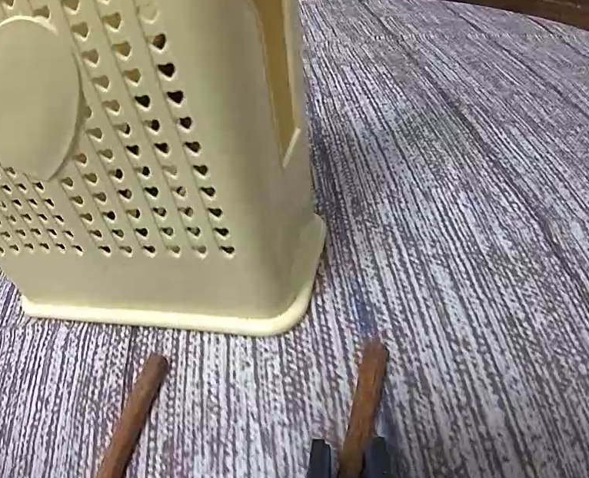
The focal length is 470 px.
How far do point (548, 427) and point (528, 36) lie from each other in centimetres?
37.1

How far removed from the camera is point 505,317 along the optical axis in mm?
147

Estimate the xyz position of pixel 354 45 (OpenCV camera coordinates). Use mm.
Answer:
(44, -158, 359)

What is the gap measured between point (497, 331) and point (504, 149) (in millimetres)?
119

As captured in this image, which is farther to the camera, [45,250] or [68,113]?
[45,250]

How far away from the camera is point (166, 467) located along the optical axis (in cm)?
12.6

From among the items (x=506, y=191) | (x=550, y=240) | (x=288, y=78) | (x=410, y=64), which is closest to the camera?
(x=288, y=78)

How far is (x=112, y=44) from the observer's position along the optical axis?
0.09m

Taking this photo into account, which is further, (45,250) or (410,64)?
(410,64)

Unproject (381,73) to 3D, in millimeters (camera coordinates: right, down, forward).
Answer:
(55, -115, 306)

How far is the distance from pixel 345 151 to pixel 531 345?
13.6cm

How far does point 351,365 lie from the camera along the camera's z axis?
0.14 meters

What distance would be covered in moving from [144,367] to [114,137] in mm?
78

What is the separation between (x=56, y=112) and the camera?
0.354 ft

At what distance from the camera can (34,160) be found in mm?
121

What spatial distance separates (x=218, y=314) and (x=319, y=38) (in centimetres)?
30.5

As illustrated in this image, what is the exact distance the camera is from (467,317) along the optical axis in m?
0.15

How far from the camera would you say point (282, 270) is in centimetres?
14.9

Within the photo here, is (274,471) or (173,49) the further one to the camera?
(274,471)

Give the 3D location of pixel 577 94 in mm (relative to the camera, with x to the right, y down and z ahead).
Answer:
(186, -108, 271)

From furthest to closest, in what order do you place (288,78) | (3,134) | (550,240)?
(550,240) → (288,78) → (3,134)

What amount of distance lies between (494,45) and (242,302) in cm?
32.0

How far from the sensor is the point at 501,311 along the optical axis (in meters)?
0.15
